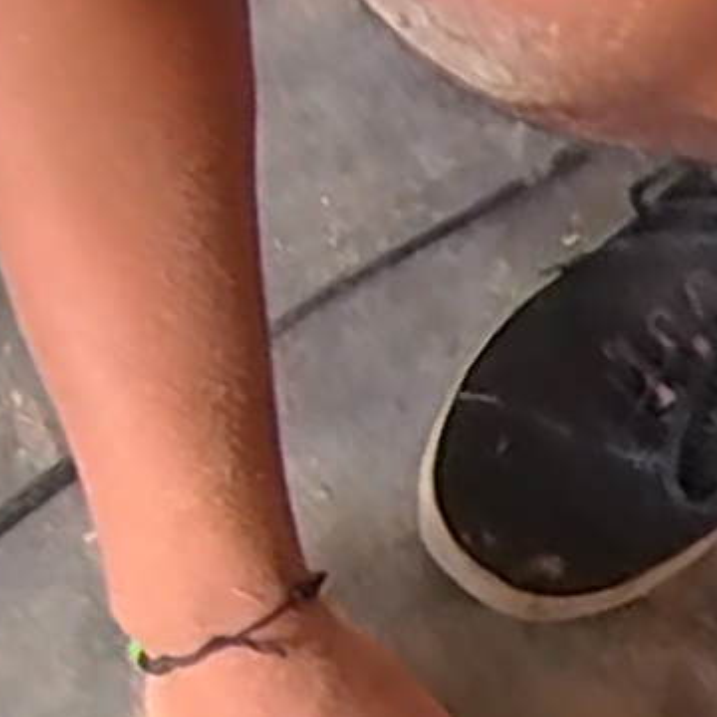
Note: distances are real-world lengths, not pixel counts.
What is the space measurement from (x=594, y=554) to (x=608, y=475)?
0.087 ft

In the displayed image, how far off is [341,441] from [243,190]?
0.186m

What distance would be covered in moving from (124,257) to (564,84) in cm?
15.6

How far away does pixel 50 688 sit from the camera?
50.3cm

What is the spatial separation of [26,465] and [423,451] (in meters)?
0.146

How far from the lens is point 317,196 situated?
0.619 m

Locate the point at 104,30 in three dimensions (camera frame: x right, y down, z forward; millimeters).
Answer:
(-59, -76, 351)

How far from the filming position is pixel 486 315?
593 millimetres

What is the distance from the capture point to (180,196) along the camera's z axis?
0.371 metres

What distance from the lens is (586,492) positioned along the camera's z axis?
0.499 m

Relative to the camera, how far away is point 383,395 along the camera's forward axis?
1.868ft

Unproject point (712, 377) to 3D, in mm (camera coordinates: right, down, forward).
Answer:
(117, 7, 510)

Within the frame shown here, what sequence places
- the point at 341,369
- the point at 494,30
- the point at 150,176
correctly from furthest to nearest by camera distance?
the point at 341,369 > the point at 150,176 > the point at 494,30

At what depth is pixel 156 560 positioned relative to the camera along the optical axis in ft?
1.296

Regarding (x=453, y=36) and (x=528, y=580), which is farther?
(x=528, y=580)

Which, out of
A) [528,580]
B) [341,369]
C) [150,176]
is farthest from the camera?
[341,369]

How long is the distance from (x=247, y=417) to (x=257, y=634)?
5.8cm

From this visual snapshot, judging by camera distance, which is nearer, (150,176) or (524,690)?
(150,176)

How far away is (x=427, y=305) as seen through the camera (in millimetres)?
589

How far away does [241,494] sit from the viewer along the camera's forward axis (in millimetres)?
389

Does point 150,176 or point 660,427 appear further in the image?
point 660,427

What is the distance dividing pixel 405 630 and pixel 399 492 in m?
0.058

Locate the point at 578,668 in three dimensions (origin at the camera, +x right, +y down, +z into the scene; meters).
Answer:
(0.073, 0.103, 0.502)
